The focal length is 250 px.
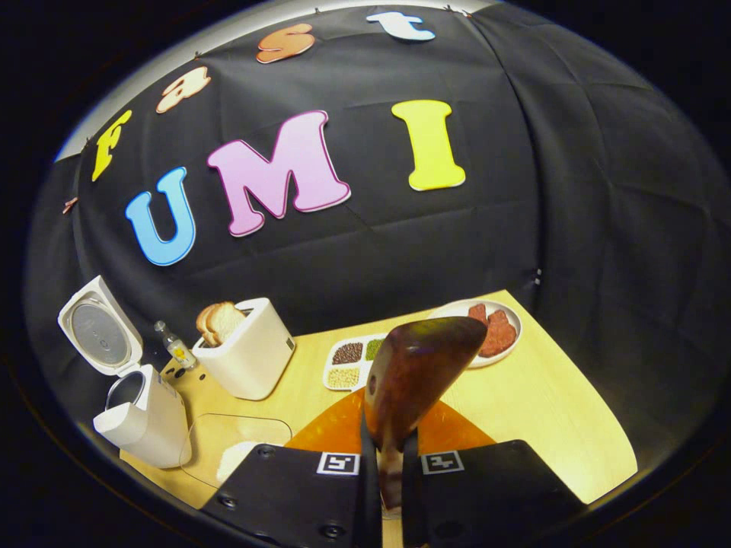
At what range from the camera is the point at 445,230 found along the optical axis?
2.102ft

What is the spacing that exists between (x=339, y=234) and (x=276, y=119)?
42.0 centimetres

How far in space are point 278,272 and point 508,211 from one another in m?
0.71

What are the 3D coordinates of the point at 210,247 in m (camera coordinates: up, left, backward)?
(0.091, 0.461, -0.611)

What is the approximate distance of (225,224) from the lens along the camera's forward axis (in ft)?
1.95

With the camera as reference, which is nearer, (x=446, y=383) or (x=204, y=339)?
(x=446, y=383)

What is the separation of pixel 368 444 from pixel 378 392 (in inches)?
1.16

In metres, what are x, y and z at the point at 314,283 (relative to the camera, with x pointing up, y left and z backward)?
(-0.030, 0.143, -0.676)

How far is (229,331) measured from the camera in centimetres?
41.8

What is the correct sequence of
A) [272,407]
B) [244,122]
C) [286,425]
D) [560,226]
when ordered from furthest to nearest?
[560,226] > [244,122] > [272,407] > [286,425]

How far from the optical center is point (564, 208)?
51.7cm

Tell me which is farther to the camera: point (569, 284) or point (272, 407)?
point (569, 284)

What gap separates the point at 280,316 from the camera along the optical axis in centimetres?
70.6

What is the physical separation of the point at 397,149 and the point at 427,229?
26.1 centimetres

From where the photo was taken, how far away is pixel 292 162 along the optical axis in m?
0.55

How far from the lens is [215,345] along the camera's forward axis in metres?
0.39

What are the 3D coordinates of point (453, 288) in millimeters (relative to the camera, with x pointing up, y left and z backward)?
(-51, -270, -712)

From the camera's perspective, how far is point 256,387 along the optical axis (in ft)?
1.31

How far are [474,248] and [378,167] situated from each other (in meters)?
0.38

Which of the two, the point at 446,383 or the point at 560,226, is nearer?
the point at 446,383

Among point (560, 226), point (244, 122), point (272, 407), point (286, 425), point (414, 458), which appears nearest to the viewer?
point (414, 458)

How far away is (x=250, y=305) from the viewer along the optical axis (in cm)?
51.1

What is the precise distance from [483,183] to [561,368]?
57.2 cm
